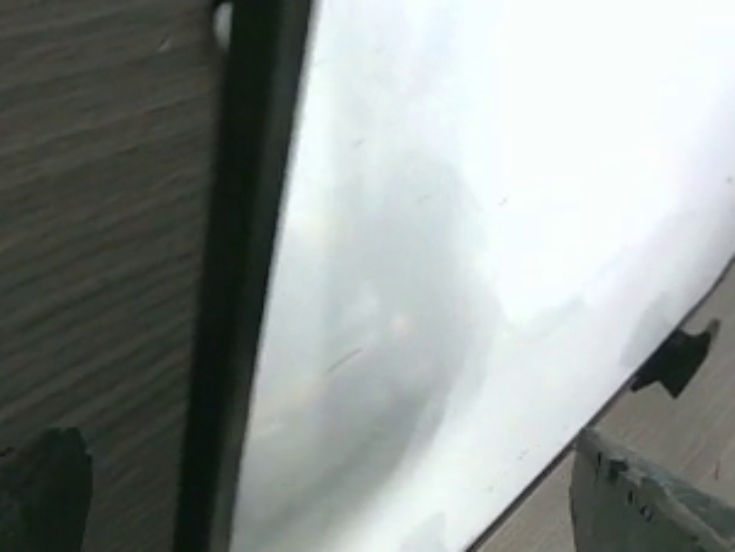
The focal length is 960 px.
Guess how far the surface at x=242, y=348 is from the lens. No need to be exact. Write numbers in words.
Answer: ten centimetres
Let me check the distance from the surface at x=455, y=15 to the surface at x=421, y=343. No need to be exact. Write numbers in words.
Answer: five centimetres
How far off is the surface at x=220, y=340 from whoever took this picture? No need to be exact. Write numbers in words.
Answer: nine centimetres
